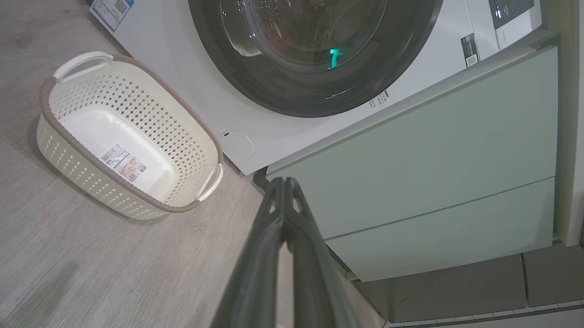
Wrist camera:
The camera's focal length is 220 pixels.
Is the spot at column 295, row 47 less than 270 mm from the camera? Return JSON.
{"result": false}
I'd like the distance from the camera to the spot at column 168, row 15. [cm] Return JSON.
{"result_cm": 52.0}
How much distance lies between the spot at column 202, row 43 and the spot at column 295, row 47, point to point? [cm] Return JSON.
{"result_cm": 22.9}
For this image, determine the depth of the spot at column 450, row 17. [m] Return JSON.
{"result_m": 0.428}
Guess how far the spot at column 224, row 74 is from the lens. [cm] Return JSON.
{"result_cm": 54.2}
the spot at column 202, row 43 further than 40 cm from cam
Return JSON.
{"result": true}
